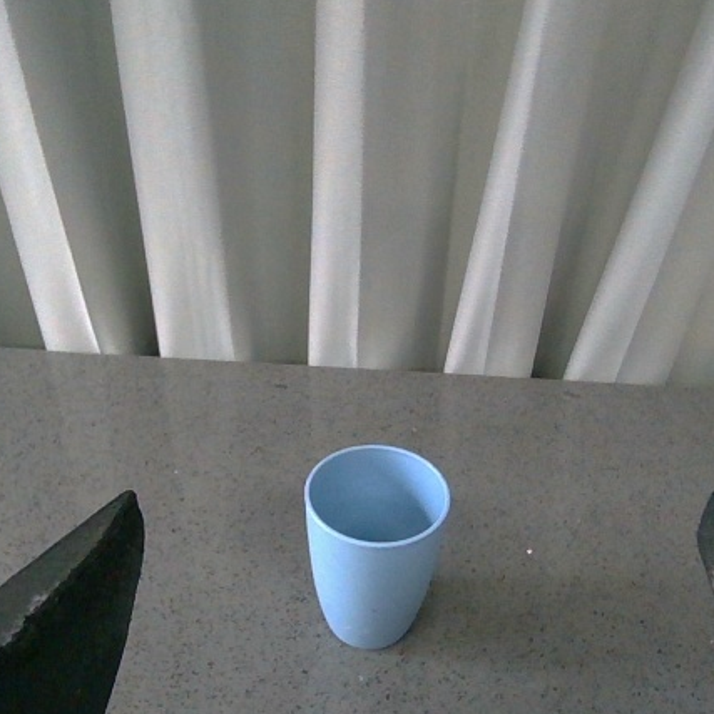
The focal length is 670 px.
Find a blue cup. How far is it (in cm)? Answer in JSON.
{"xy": [377, 499], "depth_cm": 40.9}
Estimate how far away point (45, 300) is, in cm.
64.8
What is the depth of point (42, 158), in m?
0.547
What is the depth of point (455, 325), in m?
0.636
